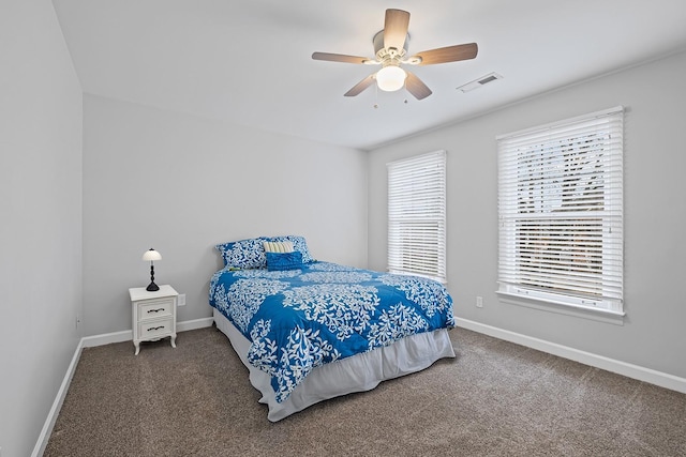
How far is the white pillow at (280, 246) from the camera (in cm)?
402.7
